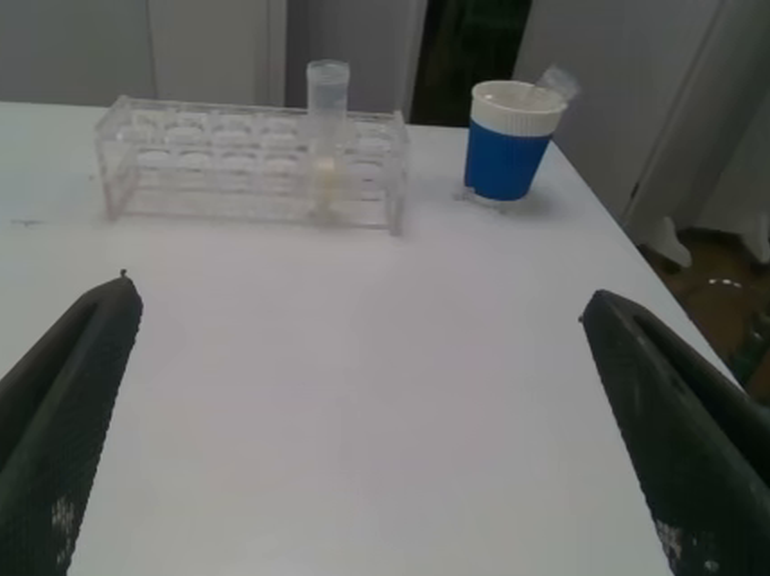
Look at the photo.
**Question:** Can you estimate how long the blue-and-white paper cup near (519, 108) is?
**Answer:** 0.100 m

